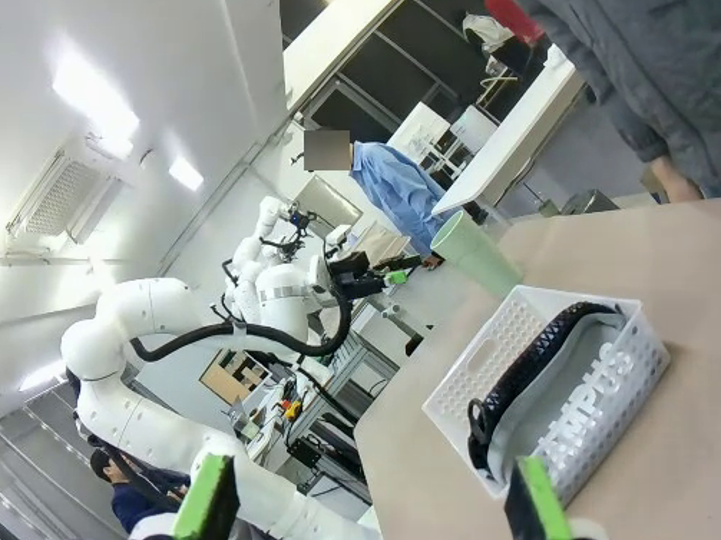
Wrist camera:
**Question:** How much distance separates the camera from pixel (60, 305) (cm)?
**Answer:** Looks like 356.3cm.

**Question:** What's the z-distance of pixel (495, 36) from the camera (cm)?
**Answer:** Its depth is about 437.6cm.

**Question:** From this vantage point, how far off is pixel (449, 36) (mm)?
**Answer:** I'd say 5317mm.

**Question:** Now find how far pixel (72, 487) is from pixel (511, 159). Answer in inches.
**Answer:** ~144.7in

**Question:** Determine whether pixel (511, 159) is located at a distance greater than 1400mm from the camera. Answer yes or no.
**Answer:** yes

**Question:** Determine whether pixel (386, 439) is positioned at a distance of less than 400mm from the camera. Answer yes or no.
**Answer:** no

